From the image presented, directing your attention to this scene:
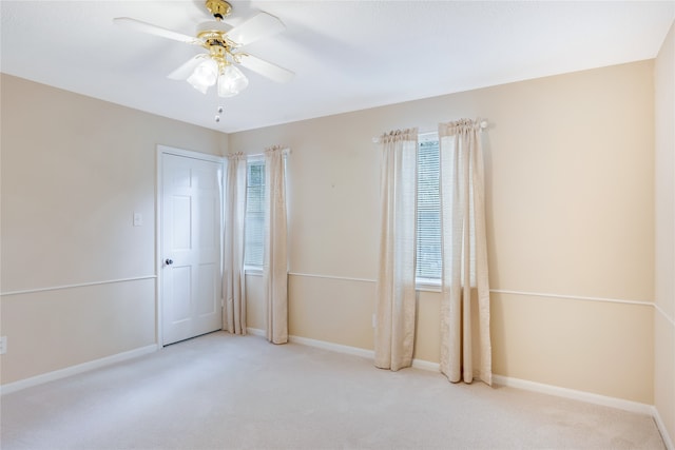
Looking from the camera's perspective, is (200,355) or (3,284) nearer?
(3,284)

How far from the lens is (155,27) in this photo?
6.08ft

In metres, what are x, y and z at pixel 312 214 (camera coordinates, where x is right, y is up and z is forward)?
(-0.27, 0.11, 4.04)

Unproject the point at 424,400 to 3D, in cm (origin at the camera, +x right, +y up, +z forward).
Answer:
(64, -130, 276)

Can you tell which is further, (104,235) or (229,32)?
(104,235)

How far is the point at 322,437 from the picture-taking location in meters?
2.28

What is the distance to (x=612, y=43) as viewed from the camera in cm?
237

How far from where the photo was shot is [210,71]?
221 cm

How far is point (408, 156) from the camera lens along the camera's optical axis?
339 cm

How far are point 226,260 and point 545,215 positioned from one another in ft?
11.4

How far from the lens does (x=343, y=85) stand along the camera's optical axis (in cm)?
312

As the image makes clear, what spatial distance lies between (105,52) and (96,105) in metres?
1.13

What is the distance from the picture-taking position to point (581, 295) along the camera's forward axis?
2779mm

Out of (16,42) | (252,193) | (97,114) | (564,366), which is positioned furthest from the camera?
(252,193)

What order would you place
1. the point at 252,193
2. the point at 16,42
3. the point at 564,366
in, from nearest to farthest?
the point at 16,42 → the point at 564,366 → the point at 252,193

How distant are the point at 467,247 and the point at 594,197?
3.14 feet

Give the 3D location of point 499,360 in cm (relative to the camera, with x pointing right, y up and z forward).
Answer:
(133, -111, 306)

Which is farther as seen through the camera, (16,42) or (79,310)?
(79,310)

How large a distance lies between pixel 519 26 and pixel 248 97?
225cm

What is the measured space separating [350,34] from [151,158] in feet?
8.61

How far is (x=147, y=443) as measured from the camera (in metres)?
2.21

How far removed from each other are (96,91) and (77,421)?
2611 mm

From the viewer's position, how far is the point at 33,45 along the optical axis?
2.41 meters
